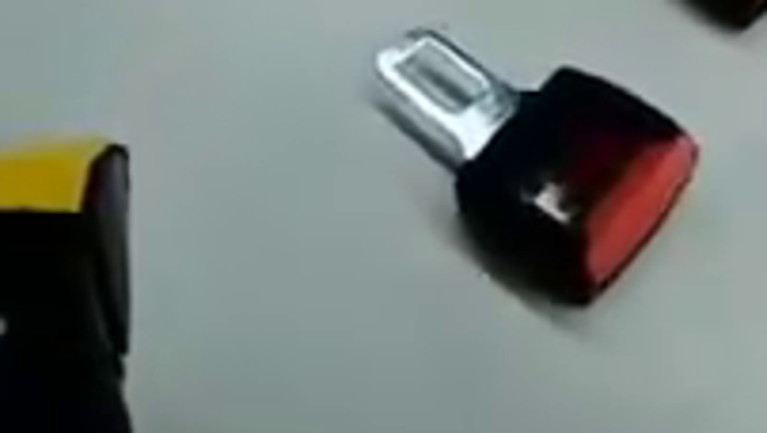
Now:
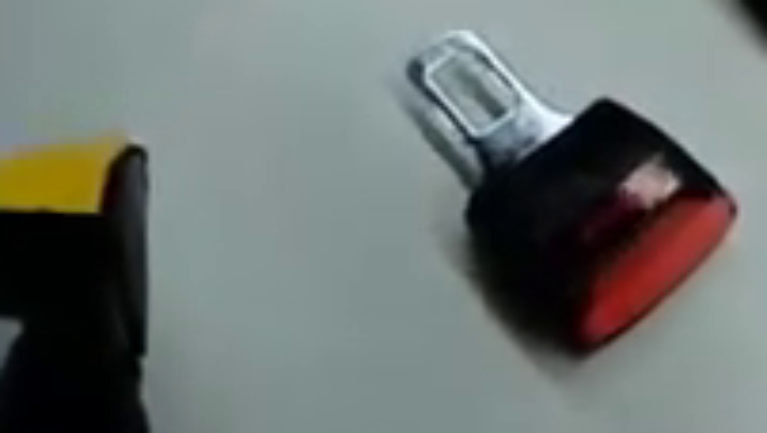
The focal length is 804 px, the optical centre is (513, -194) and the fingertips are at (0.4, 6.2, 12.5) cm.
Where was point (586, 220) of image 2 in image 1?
[567, 180]
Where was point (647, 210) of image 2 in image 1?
[620, 163]
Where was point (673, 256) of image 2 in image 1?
[649, 202]
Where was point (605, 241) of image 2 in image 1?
[587, 196]
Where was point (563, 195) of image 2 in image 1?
[542, 160]
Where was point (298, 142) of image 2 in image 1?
[277, 144]
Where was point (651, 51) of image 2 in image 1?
[585, 24]
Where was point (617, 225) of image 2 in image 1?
[595, 181]
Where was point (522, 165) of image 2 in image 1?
[498, 138]
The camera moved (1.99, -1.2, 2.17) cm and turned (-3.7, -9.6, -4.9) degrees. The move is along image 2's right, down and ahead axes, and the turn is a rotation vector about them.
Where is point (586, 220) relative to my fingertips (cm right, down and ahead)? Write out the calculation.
Same point in image 1: (567, 180)
Lens distortion: too large to triangulate
Depth ~ 15.5 cm
Right of the camera ~ 1.6 cm
Down from the camera ~ 8.9 cm
From the fingertips = (right, down, depth) - fingertips = (1.6, 8.9, 15.5) - (0.4, 6.2, 12.5) = (1.2, 2.7, 3.0) cm
Between the fingers? no
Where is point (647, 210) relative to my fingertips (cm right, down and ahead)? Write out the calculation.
Same point in image 1: (620, 163)
Lens distortion: too large to triangulate
Depth ~ 15.6 cm
Right of the camera ~ 2.9 cm
Down from the camera ~ 8.7 cm
From the fingertips = (right, down, depth) - fingertips = (2.9, 8.7, 15.6) - (0.4, 6.2, 12.5) = (2.5, 2.5, 3.1) cm
Between the fingers? no
